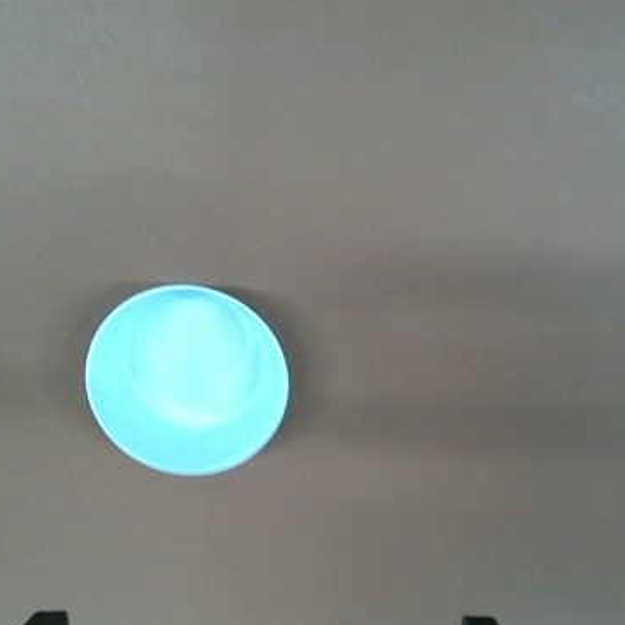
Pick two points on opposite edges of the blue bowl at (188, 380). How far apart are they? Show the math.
Actual size ≈ 12.3 cm
Edges: (84, 380), (289, 380)
Size in the image = 289 − 84 = 205 px
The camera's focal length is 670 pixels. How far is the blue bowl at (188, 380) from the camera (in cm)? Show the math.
Depth = focal length × actual size / size in the image = 670 × 12.3 / 205 = 40.2 cm
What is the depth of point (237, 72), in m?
0.38
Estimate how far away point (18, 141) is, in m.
0.39
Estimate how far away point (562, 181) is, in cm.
41.0
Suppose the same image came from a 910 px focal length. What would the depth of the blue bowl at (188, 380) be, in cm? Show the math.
Depth = focal length × actual size / size in the image = 910 × 12.3 / 205 = 54.6 cm
